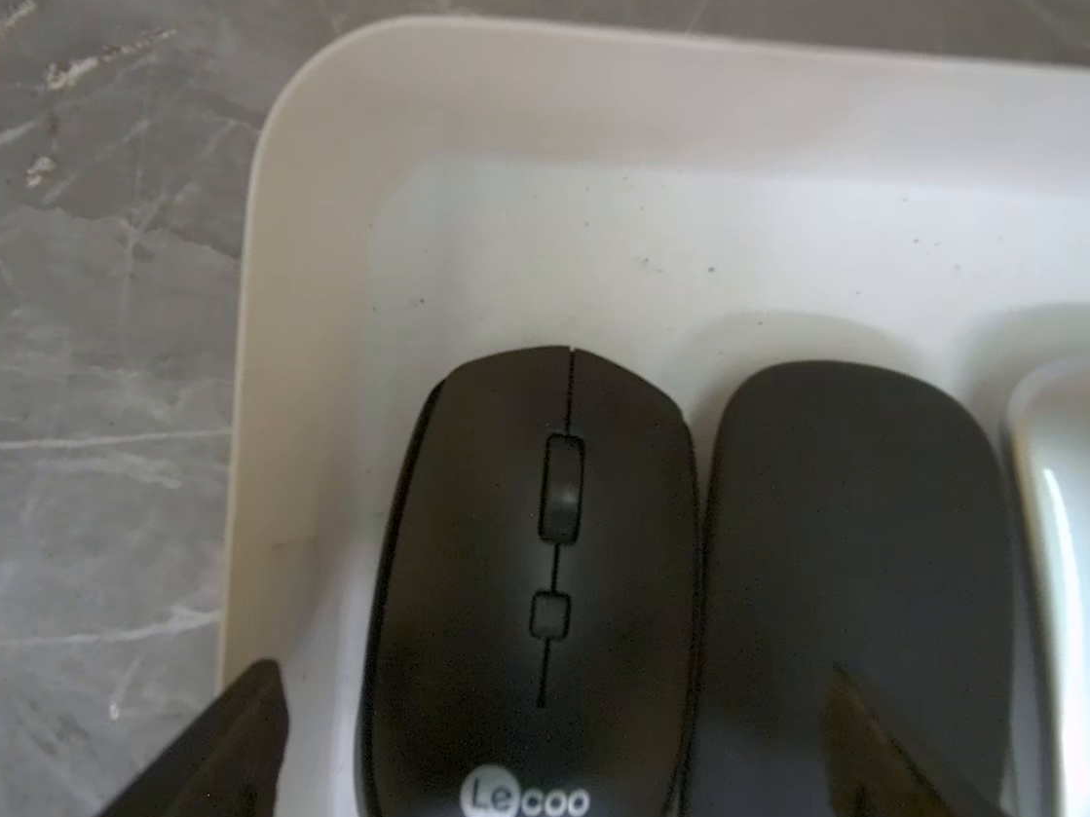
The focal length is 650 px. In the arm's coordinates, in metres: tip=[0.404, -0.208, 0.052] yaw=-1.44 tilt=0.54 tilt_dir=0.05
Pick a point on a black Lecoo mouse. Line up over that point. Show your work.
Black Lecoo mouse: at (526, 624)
Spot straight below the gripper: (537, 667)
Gap right in the image: about -0.002 m
Gap up in the image: about 0.006 m
Image right, in the arm's axes = (cos(yaw), sin(yaw)) = (cos(-1.44), sin(-1.44)) = (0.130, -0.991)
Image up, in the arm's axes = (-sin(yaw), cos(yaw)) = (0.991, 0.130)
Move = gap right * image right + gap up * image up = -0.002 * (0.130, -0.991) + 0.006 * (0.991, 0.130) = (0.006, 0.003) m
Goal = tip + move = (0.404, -0.208) + (0.006, 0.003) = (0.410, -0.205) m
Distance to move = sqrt(0.006^2 + 0.003^2) = 0.007 m
Lined up before the move (within 0.02 m)? 0.007 < 0.02, so yes
